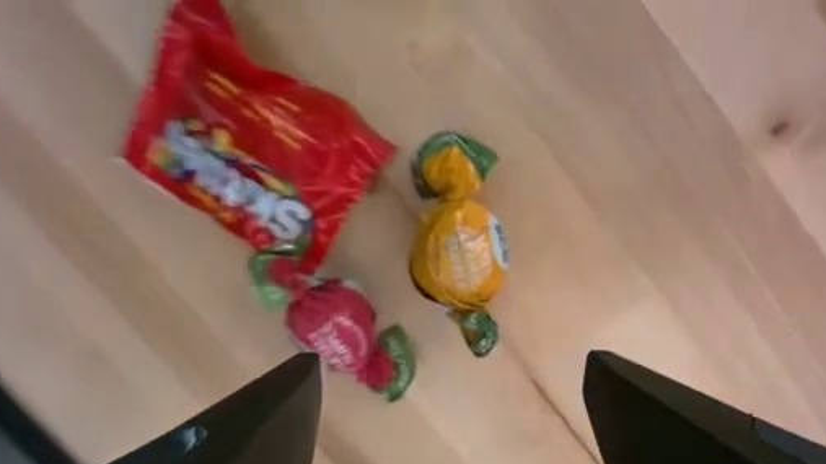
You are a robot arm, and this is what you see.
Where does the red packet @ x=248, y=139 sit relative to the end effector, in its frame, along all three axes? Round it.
left 6 centimetres, up 4 centimetres, forward 7 centimetres

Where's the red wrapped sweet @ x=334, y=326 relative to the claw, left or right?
left

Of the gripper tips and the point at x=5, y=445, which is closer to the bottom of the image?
the point at x=5, y=445

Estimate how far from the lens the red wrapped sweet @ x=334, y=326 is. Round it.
approximately 16 centimetres

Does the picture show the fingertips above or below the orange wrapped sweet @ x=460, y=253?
below

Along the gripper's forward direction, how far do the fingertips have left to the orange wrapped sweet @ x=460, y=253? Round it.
approximately 5 centimetres

